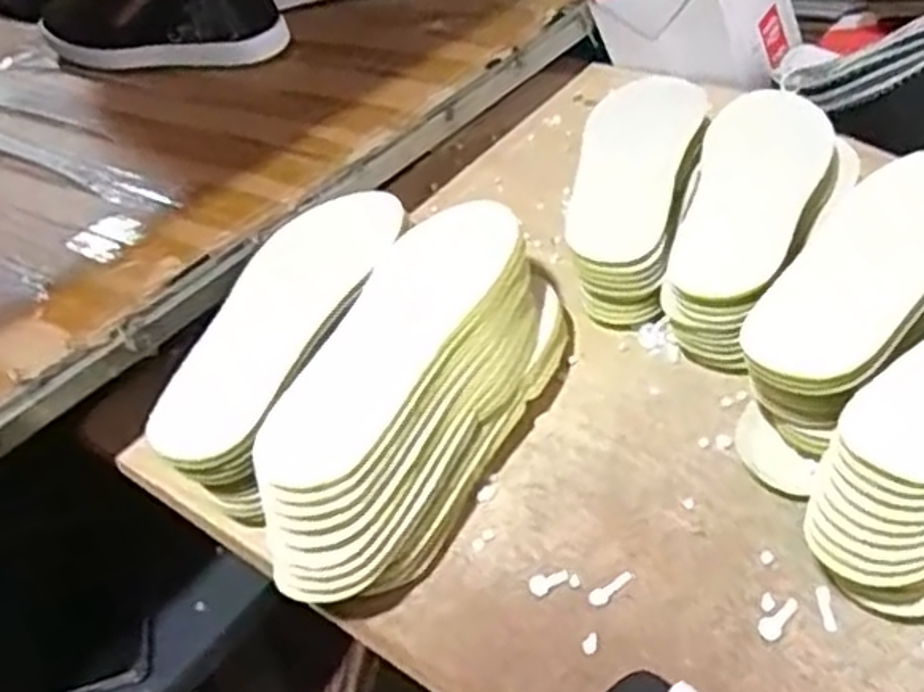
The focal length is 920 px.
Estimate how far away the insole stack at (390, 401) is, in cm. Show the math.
Opposite edges: (519, 221), (283, 594)
Physical size ≈ 25.7 cm
Size in the image = √((519 - 283)² + (594 - 221)²) = 441 px
Distance = focal length · physical size / size in the image = 920 · 25.7 / 441 = 53.6 cm
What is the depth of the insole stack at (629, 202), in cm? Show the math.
Opposite edges: (660, 76), (597, 324)
Physical size ≈ 19.1 cm
Size in the image = √((660 - 597)² + (324 - 76)²) = 256 px
Distance = focal length · physical size / size in the image = 920 · 19.1 / 256 = 68.6 cm
